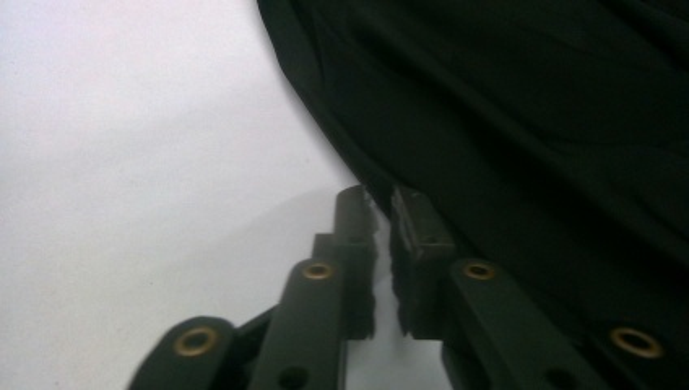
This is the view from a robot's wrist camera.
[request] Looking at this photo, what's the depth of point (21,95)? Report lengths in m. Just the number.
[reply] 0.121
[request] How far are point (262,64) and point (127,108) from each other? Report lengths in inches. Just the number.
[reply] 2.0
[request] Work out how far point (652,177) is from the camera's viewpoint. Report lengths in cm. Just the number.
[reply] 12.1
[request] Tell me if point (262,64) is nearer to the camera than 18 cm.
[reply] yes
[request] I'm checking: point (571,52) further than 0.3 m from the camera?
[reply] no
